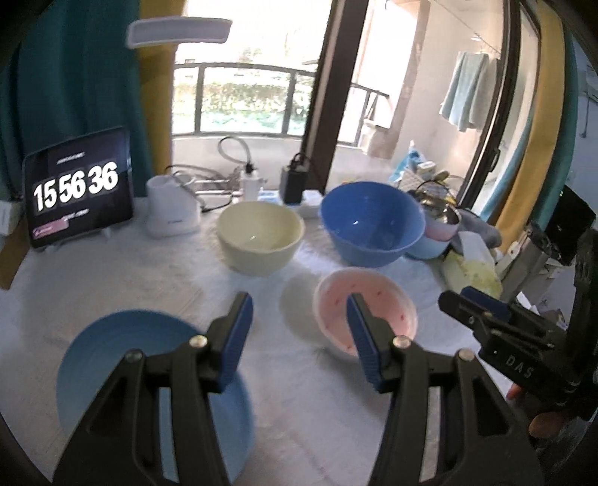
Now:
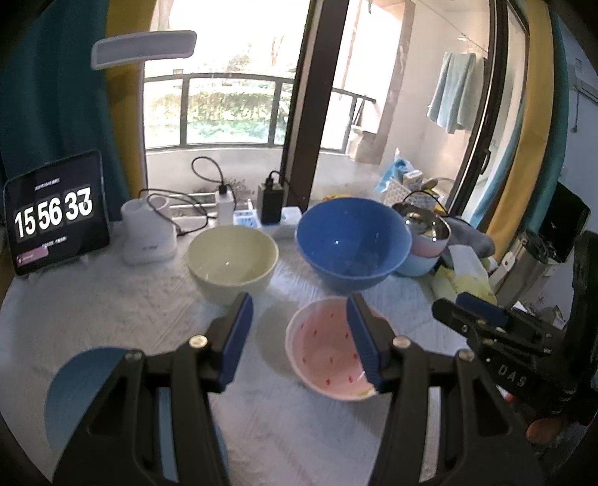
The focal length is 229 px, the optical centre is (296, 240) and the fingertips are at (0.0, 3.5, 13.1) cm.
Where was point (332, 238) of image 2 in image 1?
[352, 218]
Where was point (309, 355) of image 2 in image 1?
[331, 321]
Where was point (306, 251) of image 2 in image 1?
[329, 227]
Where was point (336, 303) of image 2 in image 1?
[357, 275]
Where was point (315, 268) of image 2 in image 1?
[337, 242]
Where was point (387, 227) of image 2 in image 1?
[403, 210]
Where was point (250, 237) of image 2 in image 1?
[277, 212]
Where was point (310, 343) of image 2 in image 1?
[332, 310]
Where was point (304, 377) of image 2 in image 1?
[329, 340]
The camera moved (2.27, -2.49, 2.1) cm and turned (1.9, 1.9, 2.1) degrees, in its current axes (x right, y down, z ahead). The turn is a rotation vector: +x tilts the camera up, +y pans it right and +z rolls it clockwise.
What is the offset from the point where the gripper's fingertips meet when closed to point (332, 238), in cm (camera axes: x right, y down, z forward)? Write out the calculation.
Match in image 1: (352, 218)
Lens distortion: too large to triangulate
Depth by eye ≈ 37.8 cm
Right of the camera = (x − centre x) × depth ÷ focal length = (332 − 296) × 37.8 ÷ 229 = 5.9 cm
Down from the camera = (y − centre y) × depth ÷ focal length = (238 − 240) × 37.8 ÷ 229 = -0.3 cm
From the fingertips = (right, down, depth) − fingertips = (5.9, -0.3, 37.8) − (0.0, 3.5, 13.1) = (5.9, -3.8, 24.7) cm
Between the fingers? no
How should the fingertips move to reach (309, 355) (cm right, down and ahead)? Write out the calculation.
Match in image 1: (331, 321)
Lens distortion: too large to triangulate
Depth by eye ≈ 23.7 cm
Right of the camera ≈ 1.4 cm
Down from the camera ≈ 13.0 cm
From the fingertips = (right, down, depth) − fingertips = (1.4, 13.0, 23.7) − (0.0, 3.5, 13.1) = (1.4, 9.5, 10.6) cm
Between the fingers? no
